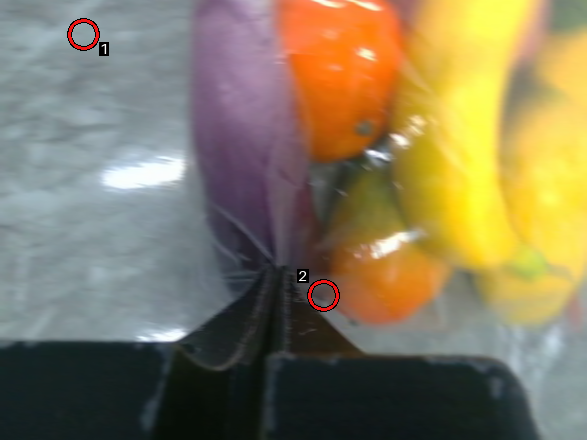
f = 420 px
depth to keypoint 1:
7.8 inches.
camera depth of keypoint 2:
7.6 inches.
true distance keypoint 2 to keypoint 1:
6.7 inches.
